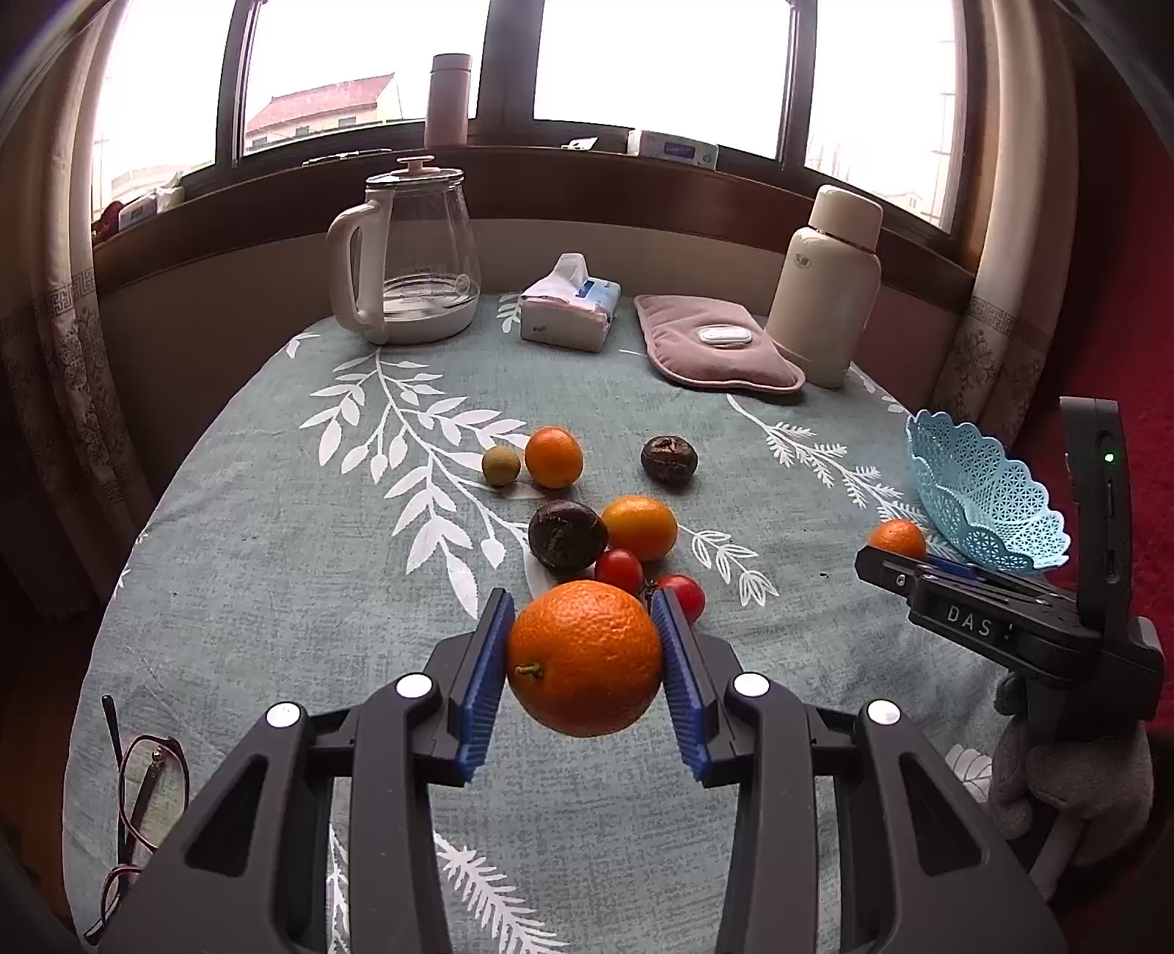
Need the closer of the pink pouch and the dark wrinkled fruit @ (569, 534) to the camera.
The dark wrinkled fruit.

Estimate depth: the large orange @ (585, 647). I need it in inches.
3.5 in.

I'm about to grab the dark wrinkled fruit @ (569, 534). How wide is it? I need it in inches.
1.6 in.

